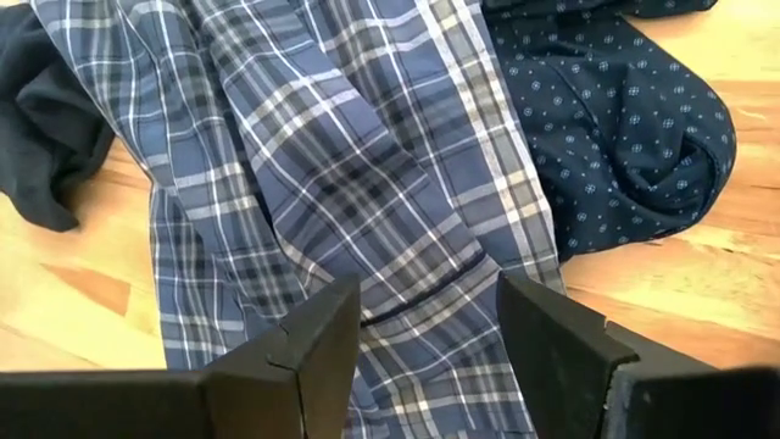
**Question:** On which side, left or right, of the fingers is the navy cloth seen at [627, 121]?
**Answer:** Should be right.

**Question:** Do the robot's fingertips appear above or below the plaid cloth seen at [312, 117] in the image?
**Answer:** In the image, the robot's fingertips are below the plaid cloth seen at [312, 117].

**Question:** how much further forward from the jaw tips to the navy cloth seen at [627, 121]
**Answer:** Something like 14.0 cm.

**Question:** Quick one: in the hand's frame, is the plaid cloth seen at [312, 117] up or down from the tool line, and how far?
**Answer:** You'd move 3.4 cm up.

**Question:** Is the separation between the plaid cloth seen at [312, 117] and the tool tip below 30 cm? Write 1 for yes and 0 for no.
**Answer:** 1

